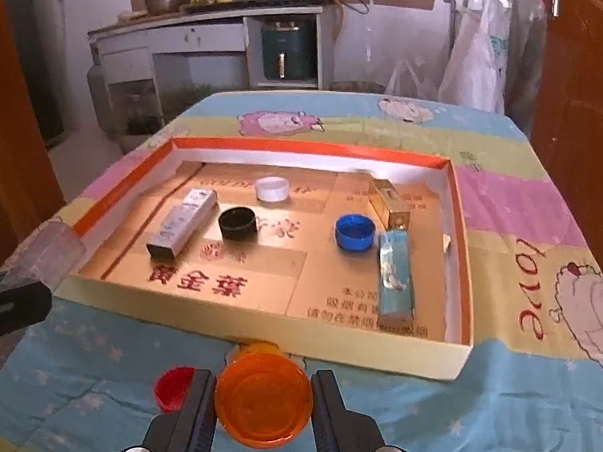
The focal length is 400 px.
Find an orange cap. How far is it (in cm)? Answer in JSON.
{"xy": [265, 396], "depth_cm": 11.6}
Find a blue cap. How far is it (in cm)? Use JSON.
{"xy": [354, 231], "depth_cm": 29.3}
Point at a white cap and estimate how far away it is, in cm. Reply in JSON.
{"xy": [272, 188], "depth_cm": 34.1}
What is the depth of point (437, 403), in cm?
19.2
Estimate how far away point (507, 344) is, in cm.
21.7
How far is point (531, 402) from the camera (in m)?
0.184
